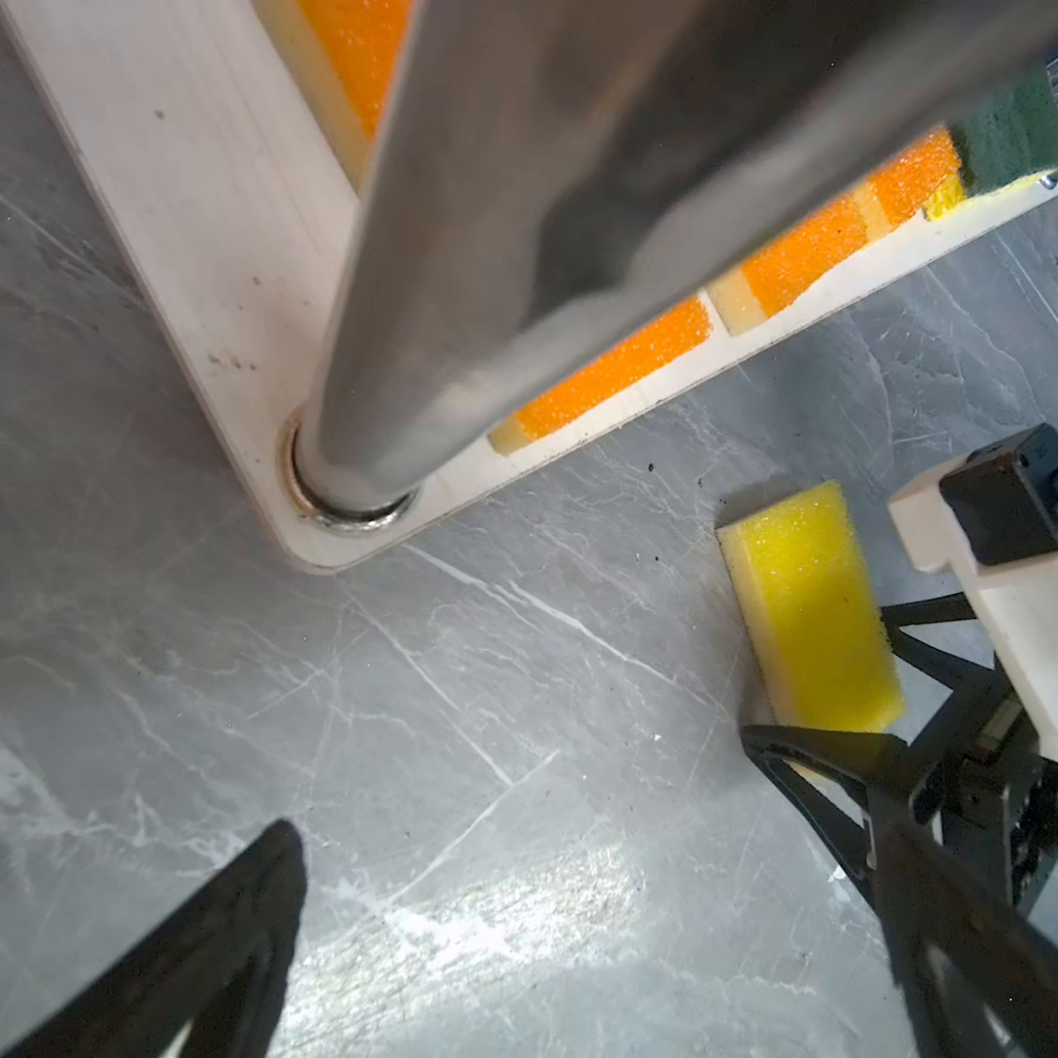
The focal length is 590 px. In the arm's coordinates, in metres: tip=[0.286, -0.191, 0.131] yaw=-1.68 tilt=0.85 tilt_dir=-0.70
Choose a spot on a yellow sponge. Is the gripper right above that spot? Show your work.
Yellow sponge: pixel (793, 553)
Where the gripper would land: (401, 752)
Gap right in the picture ≈ 0.172 m
Gap up in the picture ≈ 0.072 m
Picture right, in the arm's axes = (cos(yaw), sin(yaw)) = (cos(-1.68), sin(-1.68)) = (-0.109, -0.994)
Picture up, in the arm's axes = (-sin(yaw), cos(yaw)) = (0.994, -0.109)
Move = gap right × picture right + gap up × picture up = 0.172 × (-0.109, -0.994) + 0.072 × (0.994, -0.109) = (0.053, -0.179) m
Target = tip + move = (0.286, -0.191) + (0.053, -0.179) = (0.339, -0.370) m
Distance to move = √(0.053² + (-0.179)²) = 0.187 m
Lined up (within 0.02 m)? 0.187 ≥ 0.02, so no
